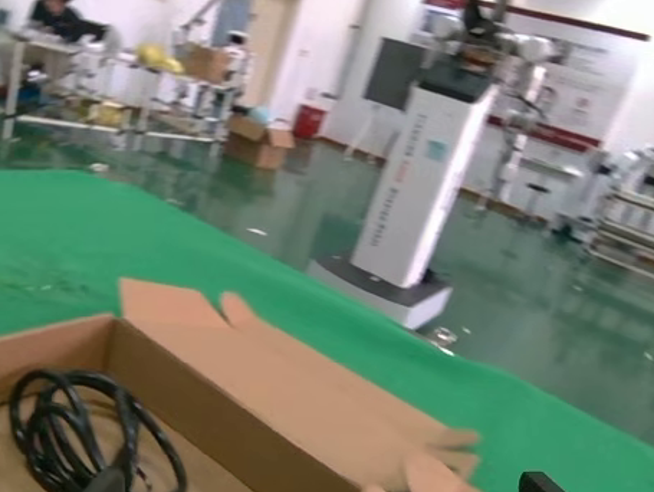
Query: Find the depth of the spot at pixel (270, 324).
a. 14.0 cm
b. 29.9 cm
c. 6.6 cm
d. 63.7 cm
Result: d. 63.7 cm
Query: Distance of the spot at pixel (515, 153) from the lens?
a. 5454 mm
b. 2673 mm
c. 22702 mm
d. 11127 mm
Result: b. 2673 mm
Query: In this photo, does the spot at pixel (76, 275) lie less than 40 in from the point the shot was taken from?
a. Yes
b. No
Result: a. Yes
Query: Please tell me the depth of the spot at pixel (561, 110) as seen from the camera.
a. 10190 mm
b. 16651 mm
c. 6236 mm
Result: c. 6236 mm
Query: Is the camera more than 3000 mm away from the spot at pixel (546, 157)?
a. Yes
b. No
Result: a. Yes
